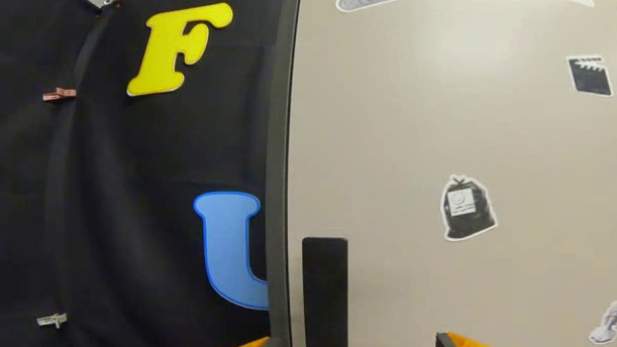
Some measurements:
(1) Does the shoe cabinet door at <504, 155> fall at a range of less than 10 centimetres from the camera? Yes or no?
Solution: no
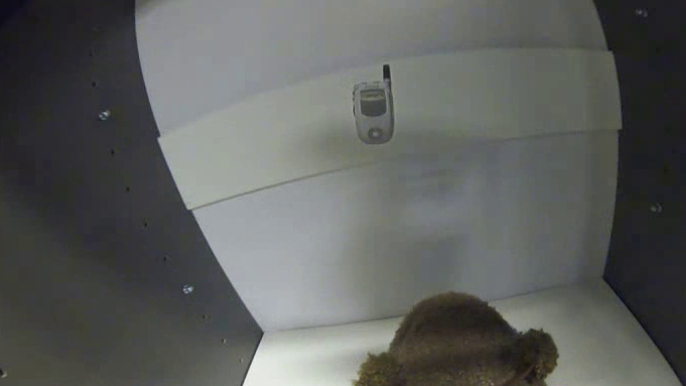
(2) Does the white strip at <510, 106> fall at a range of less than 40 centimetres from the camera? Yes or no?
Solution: yes
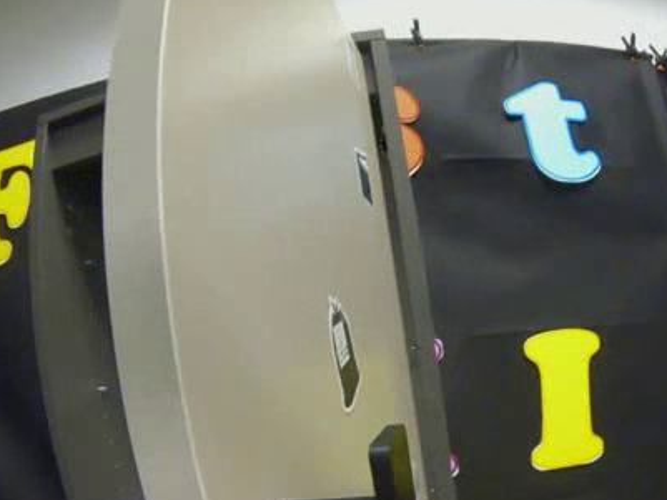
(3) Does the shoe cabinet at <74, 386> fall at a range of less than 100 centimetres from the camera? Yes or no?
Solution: yes
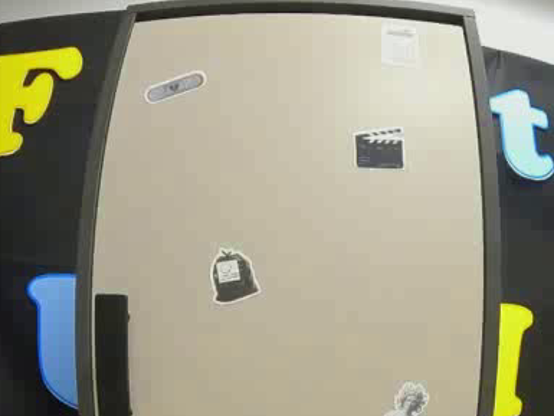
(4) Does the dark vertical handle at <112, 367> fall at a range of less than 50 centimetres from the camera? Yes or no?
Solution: yes
